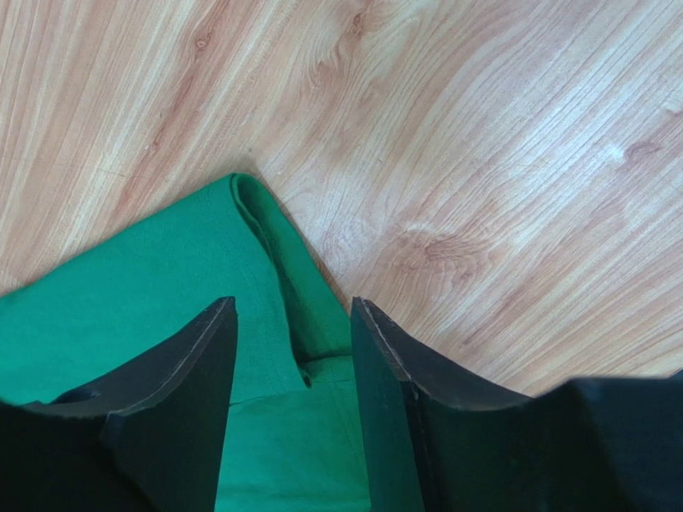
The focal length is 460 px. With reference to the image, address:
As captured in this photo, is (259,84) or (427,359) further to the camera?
(259,84)

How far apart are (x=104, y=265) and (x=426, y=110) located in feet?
0.642

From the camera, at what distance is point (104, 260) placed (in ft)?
0.834

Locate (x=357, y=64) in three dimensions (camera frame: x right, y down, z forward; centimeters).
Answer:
(0.6, -8.0, 19.3)

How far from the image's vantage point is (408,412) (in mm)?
74

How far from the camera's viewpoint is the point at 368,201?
0.704ft

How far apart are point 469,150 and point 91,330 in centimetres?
24.5

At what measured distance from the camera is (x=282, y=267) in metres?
0.231

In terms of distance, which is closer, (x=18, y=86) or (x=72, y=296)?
(x=18, y=86)

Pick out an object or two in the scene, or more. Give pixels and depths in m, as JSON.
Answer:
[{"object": "t-shirt", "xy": [122, 299], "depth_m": 0.263}]

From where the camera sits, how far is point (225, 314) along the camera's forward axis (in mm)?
126

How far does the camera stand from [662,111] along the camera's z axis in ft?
0.593

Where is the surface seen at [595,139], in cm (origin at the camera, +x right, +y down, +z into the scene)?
(9.8, -4.5, 18.8)

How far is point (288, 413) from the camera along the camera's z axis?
0.889 feet

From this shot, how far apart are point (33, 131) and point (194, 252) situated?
4.40 inches

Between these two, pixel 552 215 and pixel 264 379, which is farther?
pixel 264 379

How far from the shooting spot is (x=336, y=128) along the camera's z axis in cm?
20.4

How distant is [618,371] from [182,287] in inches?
8.71
